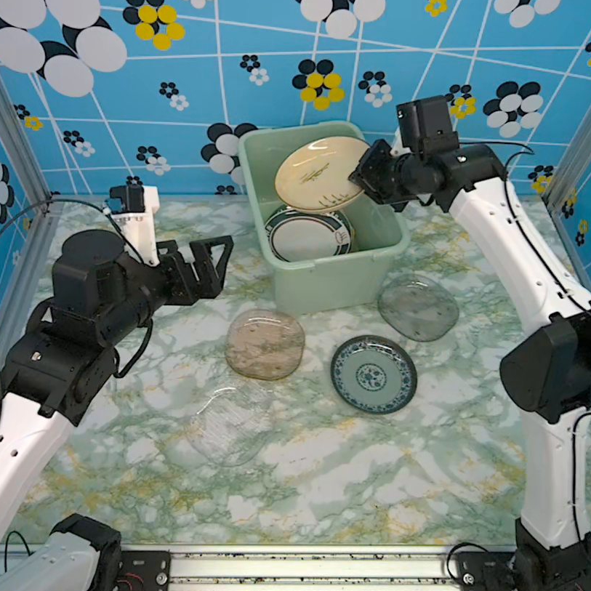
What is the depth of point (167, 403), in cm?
91.6
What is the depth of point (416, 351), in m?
0.986
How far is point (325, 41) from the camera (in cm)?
97.7
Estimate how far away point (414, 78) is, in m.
1.042
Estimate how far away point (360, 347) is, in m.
0.977
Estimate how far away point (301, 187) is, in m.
0.905
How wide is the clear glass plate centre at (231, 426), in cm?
12.4
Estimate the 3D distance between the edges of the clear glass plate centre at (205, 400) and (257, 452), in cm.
12.4
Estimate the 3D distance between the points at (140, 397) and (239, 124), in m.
0.576
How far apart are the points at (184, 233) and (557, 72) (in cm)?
81.0
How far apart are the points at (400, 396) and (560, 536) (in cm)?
32.3
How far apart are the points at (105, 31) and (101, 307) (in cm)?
64.2
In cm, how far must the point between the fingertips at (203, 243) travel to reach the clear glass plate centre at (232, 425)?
36.6
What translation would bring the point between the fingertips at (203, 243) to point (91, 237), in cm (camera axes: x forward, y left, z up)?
-17.7, 8.7, 0.5
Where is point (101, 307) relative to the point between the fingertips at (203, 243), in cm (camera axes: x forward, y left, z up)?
-17.9, 7.8, -6.2
